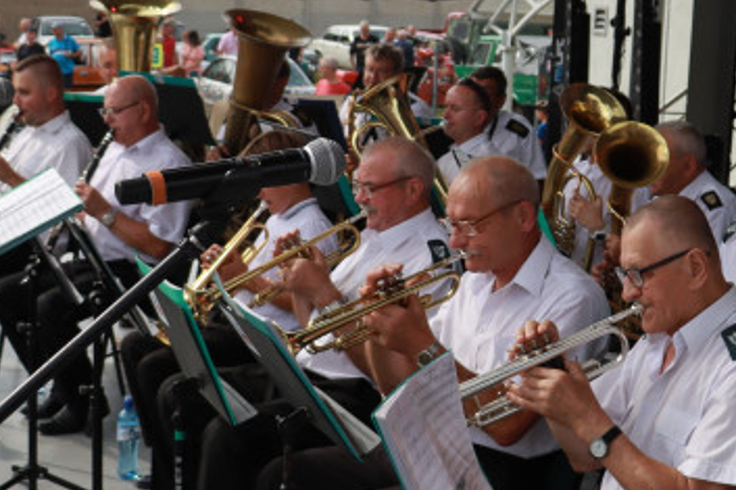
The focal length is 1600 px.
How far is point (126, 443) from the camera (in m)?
7.066
